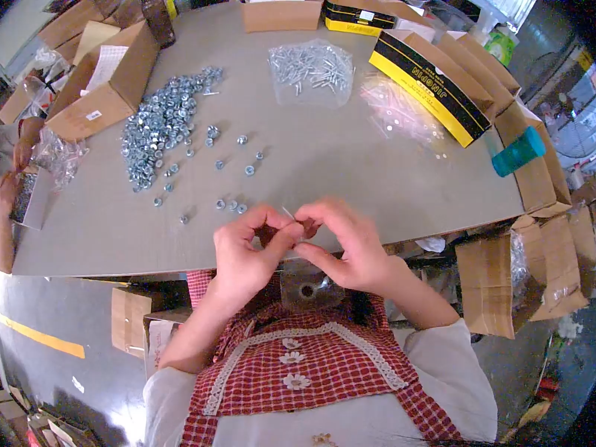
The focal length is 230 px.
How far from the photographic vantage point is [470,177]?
15.60 inches

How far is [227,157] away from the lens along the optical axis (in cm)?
35.8

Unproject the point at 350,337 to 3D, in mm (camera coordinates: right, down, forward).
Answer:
(70, 148, 265)

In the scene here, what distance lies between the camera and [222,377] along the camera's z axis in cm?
20.6

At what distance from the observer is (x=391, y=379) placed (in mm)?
184

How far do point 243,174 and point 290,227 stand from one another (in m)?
0.147

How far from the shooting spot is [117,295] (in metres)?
0.743

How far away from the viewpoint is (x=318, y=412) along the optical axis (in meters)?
0.158

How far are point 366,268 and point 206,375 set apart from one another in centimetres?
23.7

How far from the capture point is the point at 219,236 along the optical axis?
23.6 cm

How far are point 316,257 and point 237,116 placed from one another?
11.84 inches

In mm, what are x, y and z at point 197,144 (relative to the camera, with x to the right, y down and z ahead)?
(-178, -143, 366)

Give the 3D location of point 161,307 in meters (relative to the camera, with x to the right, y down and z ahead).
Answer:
(-0.549, 0.341, 0.759)

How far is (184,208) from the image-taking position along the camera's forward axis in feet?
1.080

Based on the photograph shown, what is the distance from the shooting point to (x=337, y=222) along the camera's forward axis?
0.236 m
